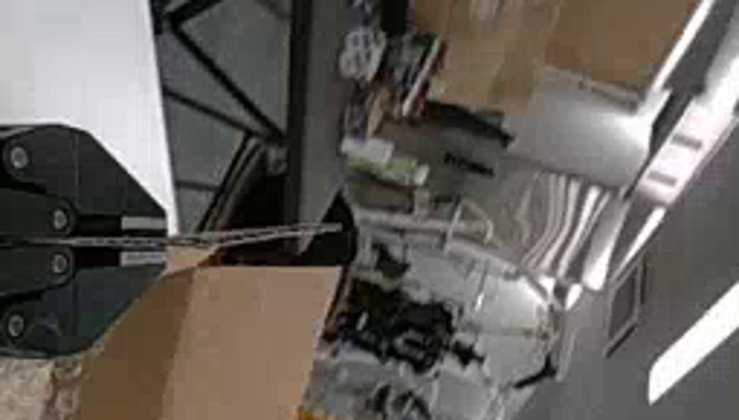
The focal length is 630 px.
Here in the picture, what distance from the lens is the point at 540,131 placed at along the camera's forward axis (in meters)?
4.586

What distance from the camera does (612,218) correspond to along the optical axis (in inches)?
188.92

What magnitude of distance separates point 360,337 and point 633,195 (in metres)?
2.389

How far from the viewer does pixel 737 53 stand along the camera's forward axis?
344.9 cm

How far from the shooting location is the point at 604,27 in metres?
3.083

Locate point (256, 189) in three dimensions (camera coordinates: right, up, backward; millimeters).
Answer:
(-331, 58, -1901)

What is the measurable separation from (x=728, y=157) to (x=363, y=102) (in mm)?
3942

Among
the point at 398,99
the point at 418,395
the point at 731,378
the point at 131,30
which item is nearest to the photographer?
the point at 131,30

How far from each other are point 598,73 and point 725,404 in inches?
75.22

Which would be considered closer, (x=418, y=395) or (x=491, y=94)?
(x=491, y=94)

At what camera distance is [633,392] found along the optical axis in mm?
4525

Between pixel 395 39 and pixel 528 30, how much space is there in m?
0.317

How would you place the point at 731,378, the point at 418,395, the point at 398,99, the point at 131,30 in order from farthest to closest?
the point at 418,395
the point at 731,378
the point at 398,99
the point at 131,30

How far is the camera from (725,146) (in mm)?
4407

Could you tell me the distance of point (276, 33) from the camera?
102.76 inches

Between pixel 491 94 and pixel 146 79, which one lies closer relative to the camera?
pixel 146 79

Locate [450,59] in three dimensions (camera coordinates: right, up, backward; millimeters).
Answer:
(195, 356, -1492)

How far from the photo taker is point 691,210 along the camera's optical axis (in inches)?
183.07

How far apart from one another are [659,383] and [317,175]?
367.7 cm

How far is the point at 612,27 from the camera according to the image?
3.062m

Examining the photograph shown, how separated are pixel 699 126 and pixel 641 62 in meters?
0.936

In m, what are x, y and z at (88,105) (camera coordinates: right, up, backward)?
(-0.158, 0.059, -0.369)

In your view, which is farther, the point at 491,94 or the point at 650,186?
the point at 650,186
